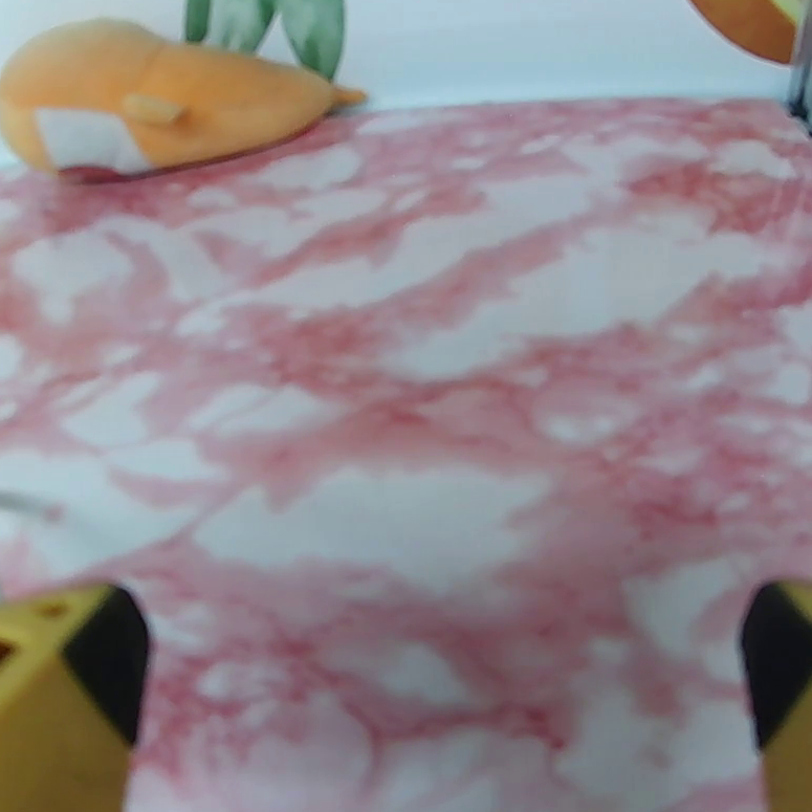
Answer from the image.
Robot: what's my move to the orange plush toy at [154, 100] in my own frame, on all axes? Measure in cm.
15.2 centimeters to the left, 2.7 centimeters up and 28.1 centimeters forward
